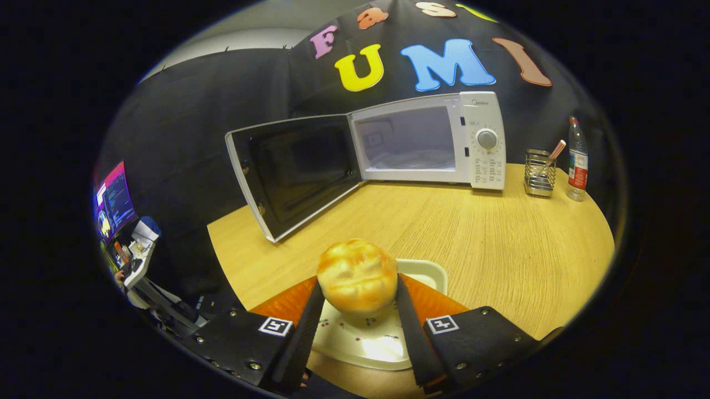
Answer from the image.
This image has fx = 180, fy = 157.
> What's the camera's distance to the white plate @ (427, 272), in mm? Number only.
179
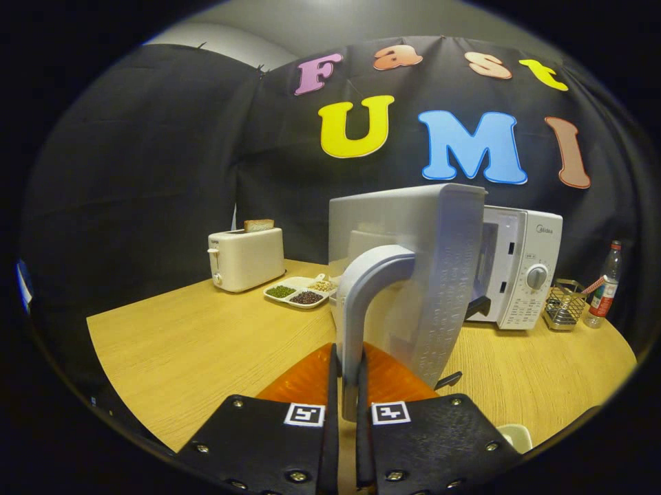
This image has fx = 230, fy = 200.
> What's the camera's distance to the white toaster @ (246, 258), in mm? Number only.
545
